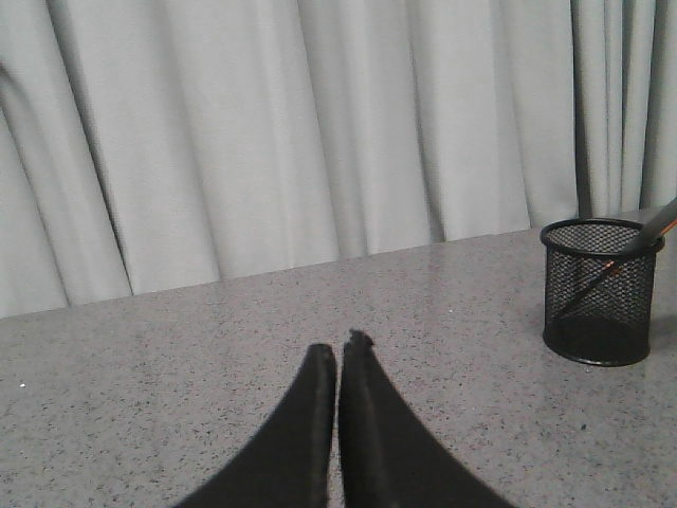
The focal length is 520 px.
<question>How long does the bucket measure from end to end in cm?</question>
<answer>12.1</answer>
<question>How far does the camera sit from the bucket in cm?</question>
<answer>39.8</answer>
